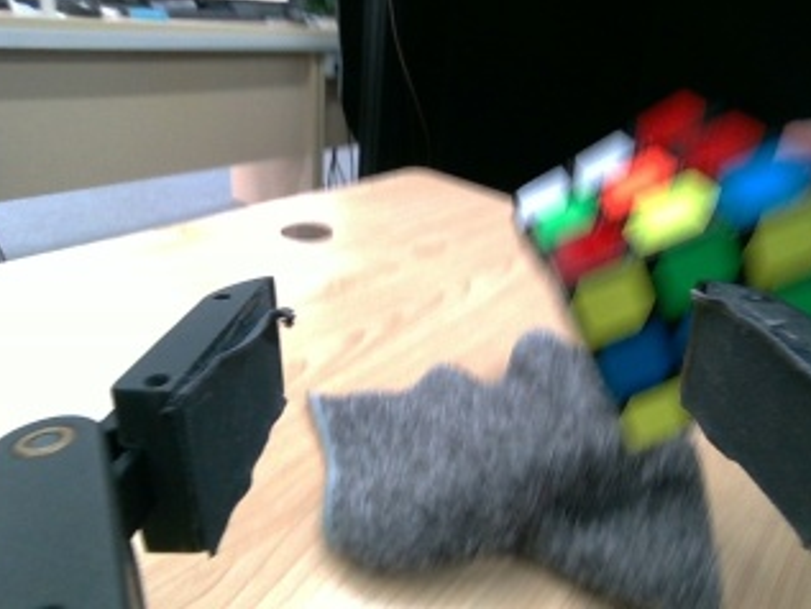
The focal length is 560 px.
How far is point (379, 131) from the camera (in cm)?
153.9
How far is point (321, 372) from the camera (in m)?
0.333
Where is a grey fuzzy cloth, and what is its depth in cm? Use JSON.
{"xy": [477, 469], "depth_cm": 21.9}
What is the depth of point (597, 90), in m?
1.236
